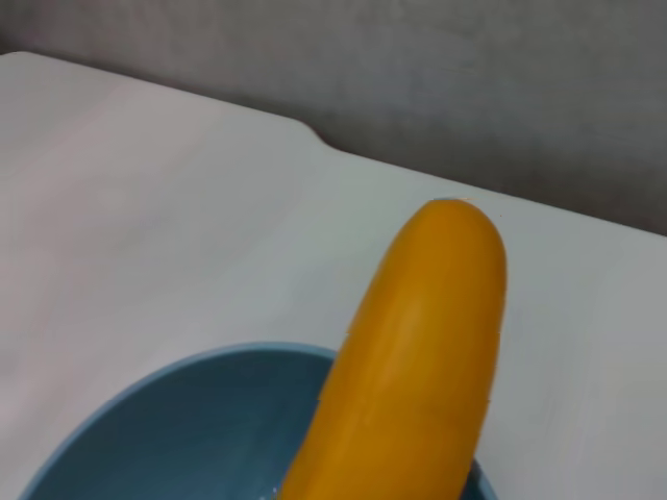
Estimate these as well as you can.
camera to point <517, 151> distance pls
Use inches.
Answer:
19.1 inches
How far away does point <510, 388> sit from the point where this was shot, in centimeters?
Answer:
35.5 centimeters
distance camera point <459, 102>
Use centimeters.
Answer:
48.2 centimeters
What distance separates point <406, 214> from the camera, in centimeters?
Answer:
47.3 centimeters
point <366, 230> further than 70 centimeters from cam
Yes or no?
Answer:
no
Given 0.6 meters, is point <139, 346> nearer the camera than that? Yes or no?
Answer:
yes
